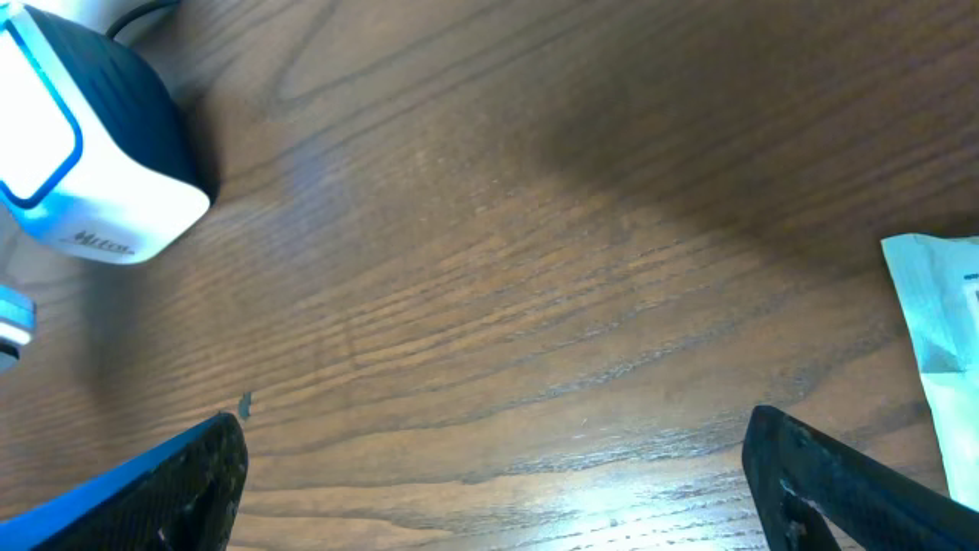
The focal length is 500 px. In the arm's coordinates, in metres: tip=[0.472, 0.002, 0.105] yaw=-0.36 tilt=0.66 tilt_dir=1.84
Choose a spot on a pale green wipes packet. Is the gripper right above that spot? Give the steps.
Pale green wipes packet: at (933, 262)
Going straight down, the gripper lands at: (606, 385)
Gap right in the image ≈ 0.101 m
Gap up in the image ≈ 0.043 m
Image right, in the arm's axes = (cos(yaw), sin(yaw)) = (cos(-0.36), sin(-0.36)) = (0.936, -0.352)
Image up, in the arm's axes = (-sin(yaw), cos(yaw)) = (0.352, 0.936)
Move = gap right × image right + gap up × image up = 0.101 × (0.936, -0.352) + 0.043 × (0.352, 0.936) = (0.110, 0.005) m
New position = tip + move = (0.472, 0.002) + (0.110, 0.005) = (0.582, 0.007) m
Distance to move = √(0.110² + 0.005²) = 0.110 m
Lined up (within 0.02 m)? 0.110 ≥ 0.02, so no
